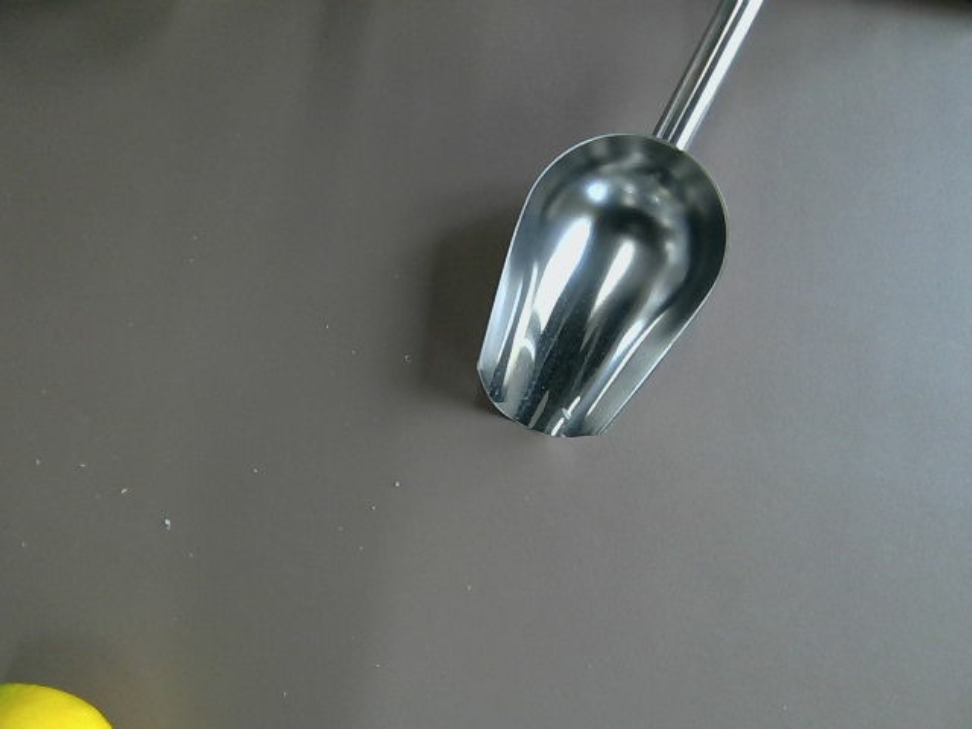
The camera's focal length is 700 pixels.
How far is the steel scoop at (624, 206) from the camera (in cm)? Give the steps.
Physical size ≈ 9.2 cm
Edges: (540, 176), (725, 242)
Size in the image = √((725 - 540)² + (242 - 176)²) = 196 px
Distance from the camera = focal length × physical size / size in the image = 700 × 9.2 / 196 = 32.9 cm
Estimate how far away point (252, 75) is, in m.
0.38
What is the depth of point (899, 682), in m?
0.35
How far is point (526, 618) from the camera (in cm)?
34.6
